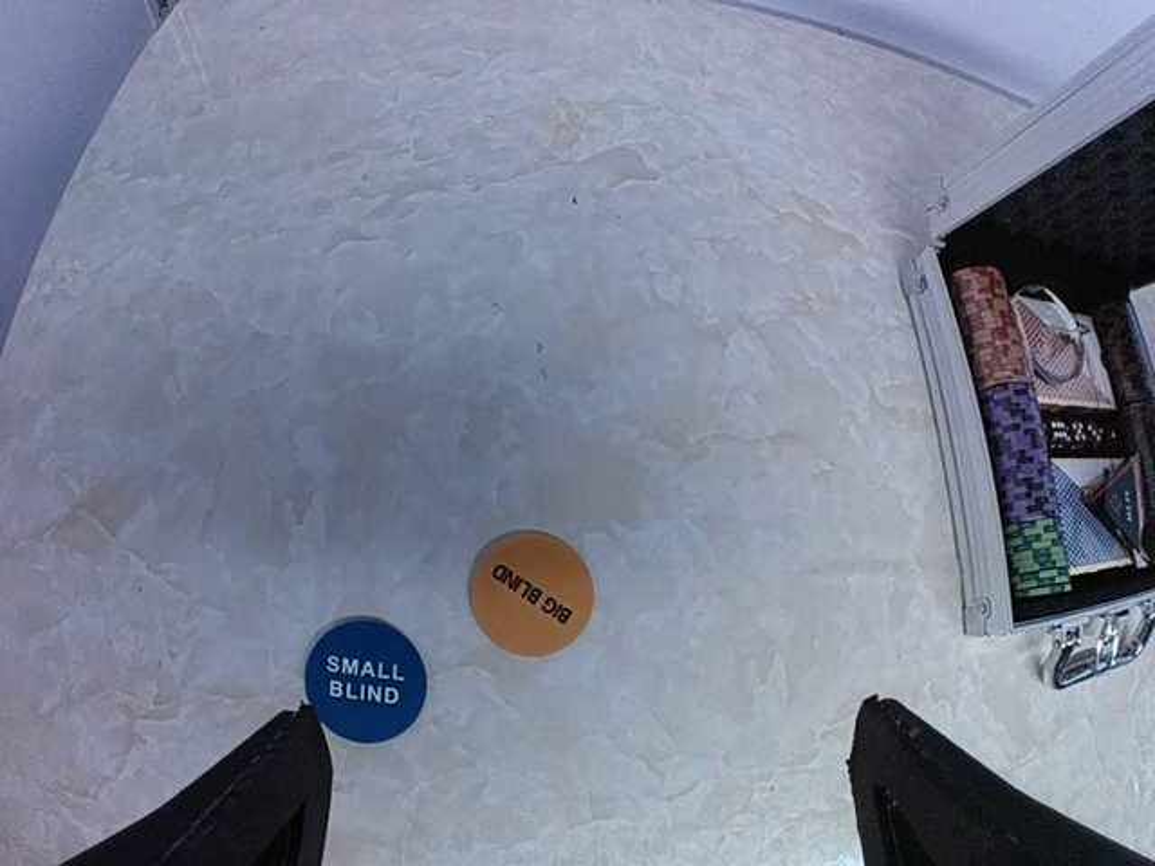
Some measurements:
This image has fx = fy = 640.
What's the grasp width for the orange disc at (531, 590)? 1.9 in
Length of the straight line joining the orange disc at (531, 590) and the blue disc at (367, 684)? 3.0 in
